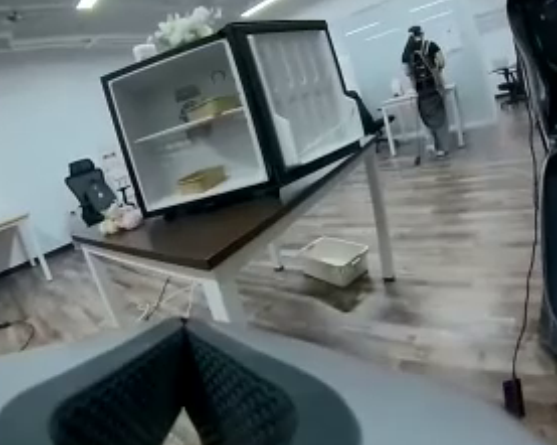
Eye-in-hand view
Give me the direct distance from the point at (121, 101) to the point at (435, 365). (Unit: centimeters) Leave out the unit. 143.8
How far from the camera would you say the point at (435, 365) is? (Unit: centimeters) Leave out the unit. 112.1
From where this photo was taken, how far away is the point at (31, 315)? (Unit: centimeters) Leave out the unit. 192.4
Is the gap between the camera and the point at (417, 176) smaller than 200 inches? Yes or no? Yes.
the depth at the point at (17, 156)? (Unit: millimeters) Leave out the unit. 2839
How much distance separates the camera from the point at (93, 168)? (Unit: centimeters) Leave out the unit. 317.7
